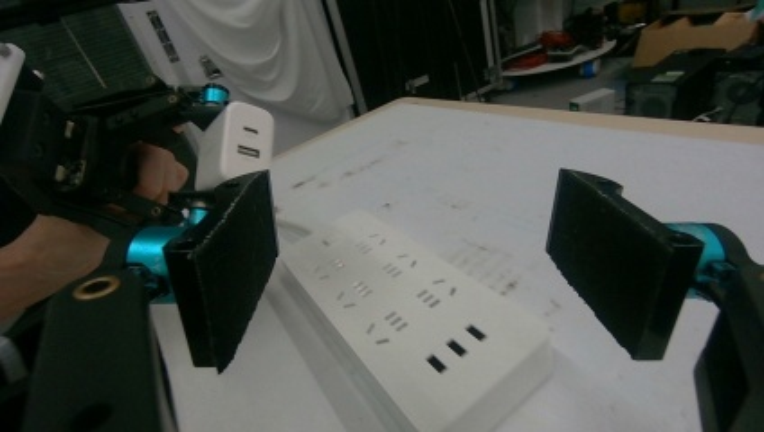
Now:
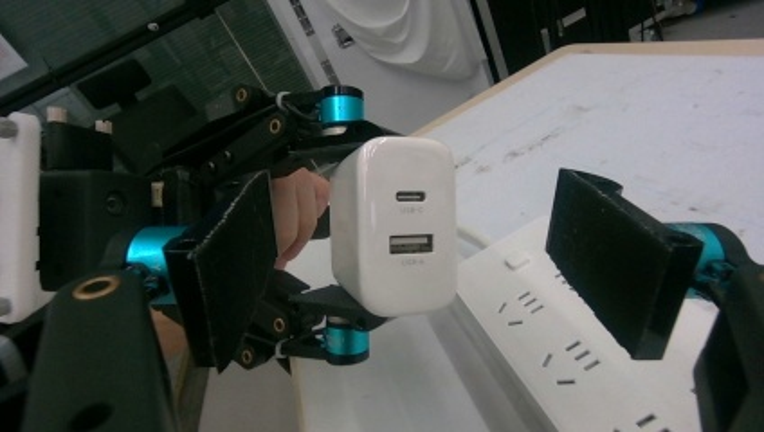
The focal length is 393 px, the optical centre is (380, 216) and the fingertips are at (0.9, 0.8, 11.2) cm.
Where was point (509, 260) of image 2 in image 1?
[326, 239]
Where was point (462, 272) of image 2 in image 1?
[291, 250]
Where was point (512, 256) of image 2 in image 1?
[328, 237]
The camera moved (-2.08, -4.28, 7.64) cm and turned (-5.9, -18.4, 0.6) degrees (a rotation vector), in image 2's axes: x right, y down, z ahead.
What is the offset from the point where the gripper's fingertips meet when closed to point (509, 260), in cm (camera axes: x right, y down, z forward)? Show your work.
Match in image 1: (326, 239)
Lens distortion: small
Without the rotation = (326, 239) rotated by (5.9, 18.4, -0.6) degrees = (454, 198)
Parallax in y = 198 - 260 = -62 px
Pixels from centre = 198 - 216 = -18 px
Depth = (focal length · move down - pixels from centre · move ahead) / parallax = (393 · (-4.28) - (-18) · 7.64) / (-62) = (-1682.04 - (-137.52)) / (-62) = -1544.52 / (-62) = 24.9 cm
Right of the camera = (x - centre x) · depth / focal length = (509 - 380) · 24.9 / 393 = 8.2 cm
Down from the camera = (y - centre y) · depth / focal length = (260 - 216) · 24.9 / 393 = 2.8 cm
From the fingertips = (right, down, depth) - fingertips = (8.2, 2.8, 24.9) - (0.9, 0.8, 11.2) = (7.3, 2.0, 13.7) cm
Would closing now pinch that exact spot? no
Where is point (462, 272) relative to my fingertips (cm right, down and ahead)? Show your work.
Match in image 1: (291, 250)
Lens distortion: small
Without the rotation = (291, 250) rotated by (5.9, 18.4, -0.6) degrees = (419, 209)
Parallax in y = 209 - 272 = -63 px
Pixels from centre = 209 - 216 = -7 px
Depth = (focal length · move down - pixels from centre · move ahead) / parallax = (393 · (-4.28) - (-7) · 7.64) / (-63) = (-1682.04 - (-53.48)) / (-63) = -1628.56 / (-63) = 25.9 cm
Right of the camera = (x - centre x) · depth / focal length = (462 - 380) · 25.9 / 393 = 5.4 cm
Down from the camera = (y - centre y) · depth / focal length = (272 - 216) · 25.9 / 393 = 3.7 cm
From the fingertips = (right, down, depth) - fingertips = (5.4, 3.7, 25.9) - (0.9, 0.8, 11.2) = (4.5, 2.9, 14.7) cm
Would closing now pinch that exact spot? no
